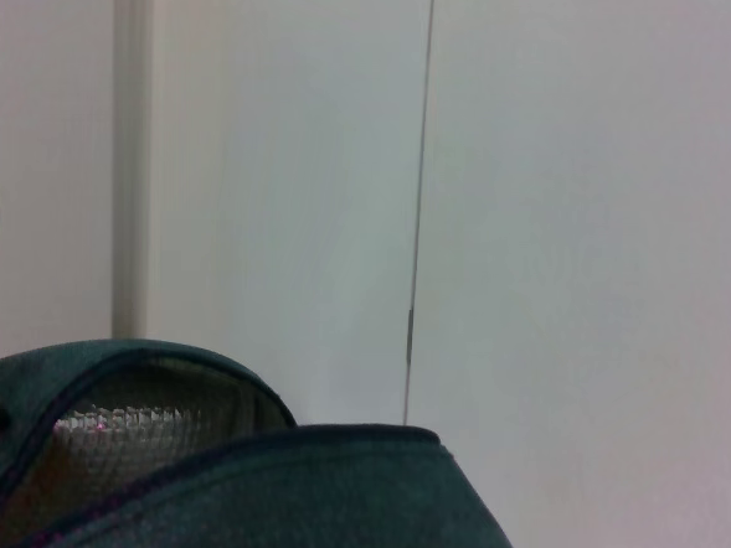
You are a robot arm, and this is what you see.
> Distance from camera to the spot at (10, 313): does it exceed 250 centimeters?
(A) No
(B) Yes
(A) No
> Give the depth of the spot at (366, 381) relative to the camera.
(A) 29 centimeters
(B) 44 centimeters
(C) 20 centimeters
(D) 65 centimeters
(D) 65 centimeters
> camera to the spot at (538, 526) distance pls
(A) 48 centimeters
(B) 31 centimeters
(A) 48 centimeters
> Looking at this photo, is the spot at (555, 285) farther from the camera than the spot at (22, 154)?
(A) Yes
(B) No
(B) No
> what is distance between the spot at (366, 381) and the spot at (595, 243)
(A) 114 centimeters
(B) 29 centimeters
(C) 57 centimeters
(D) 14 centimeters
(B) 29 centimeters
> Check which of the spot at (49, 273) and the spot at (595, 243) is farther from the camera.
(A) the spot at (595, 243)
(B) the spot at (49, 273)
(B) the spot at (49, 273)
> Tell me the distance between the spot at (538, 526) and the spot at (49, 273).
(A) 164 centimeters
(B) 434 centimeters
(C) 267 centimeters
(D) 101 centimeters
(D) 101 centimeters
> How far do you reckon the spot at (22, 154) is from the spot at (555, 285)?
(A) 161 centimeters
(B) 102 centimeters
(B) 102 centimeters
